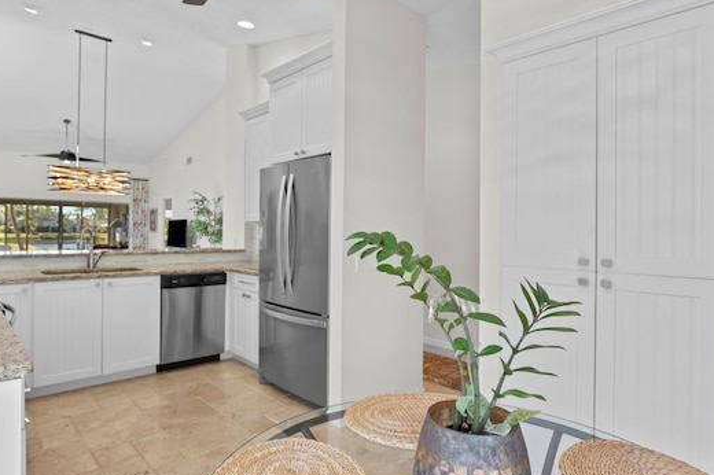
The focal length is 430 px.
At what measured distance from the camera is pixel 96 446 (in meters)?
2.46

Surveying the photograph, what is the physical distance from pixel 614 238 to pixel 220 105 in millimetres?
6784

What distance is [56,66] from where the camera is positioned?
19.2 ft

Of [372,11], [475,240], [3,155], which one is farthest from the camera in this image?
[3,155]

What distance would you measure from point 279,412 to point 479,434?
2.55m

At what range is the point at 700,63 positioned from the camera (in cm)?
177

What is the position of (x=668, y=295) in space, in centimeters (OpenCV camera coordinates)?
(125, 24, 184)

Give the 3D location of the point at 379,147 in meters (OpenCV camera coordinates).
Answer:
(0.16, -0.67, 3.25)

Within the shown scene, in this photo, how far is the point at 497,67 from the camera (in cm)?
240

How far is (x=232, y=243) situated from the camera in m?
4.95

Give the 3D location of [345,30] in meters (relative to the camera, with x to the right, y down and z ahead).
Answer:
(-0.09, -1.43, 3.01)

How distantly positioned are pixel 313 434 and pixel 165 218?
29.8 feet

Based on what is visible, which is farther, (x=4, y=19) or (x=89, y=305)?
(x=4, y=19)

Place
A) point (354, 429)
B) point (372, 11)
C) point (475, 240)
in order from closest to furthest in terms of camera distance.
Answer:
point (354, 429)
point (372, 11)
point (475, 240)

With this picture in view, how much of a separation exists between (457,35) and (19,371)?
159 inches

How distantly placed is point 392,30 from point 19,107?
6.89m

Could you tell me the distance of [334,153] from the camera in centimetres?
304

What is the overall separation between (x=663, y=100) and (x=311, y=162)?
6.82 ft

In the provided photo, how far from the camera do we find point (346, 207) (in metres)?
3.01

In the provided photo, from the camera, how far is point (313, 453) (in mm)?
1006

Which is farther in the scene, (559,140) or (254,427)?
(254,427)

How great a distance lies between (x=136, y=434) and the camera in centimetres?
264

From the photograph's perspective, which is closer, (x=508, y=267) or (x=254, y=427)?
(x=508, y=267)
